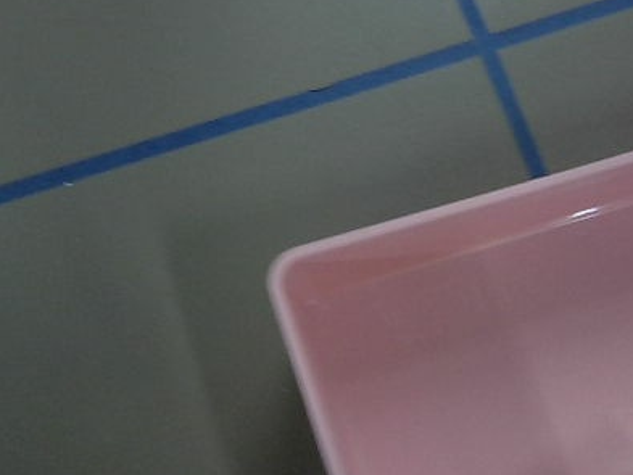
Less than 200 mm between the lens and pixel (95, 128)? No.
What's the depth of pixel (453, 351) in this frame? Tell me briefly. Approximately 389 mm.
What distance separates pixel (95, 128) from pixel (368, 144)? Tell me briefly. roughly 151 mm
Check: pixel (368, 144) nearer than 600 mm to camera? Yes.
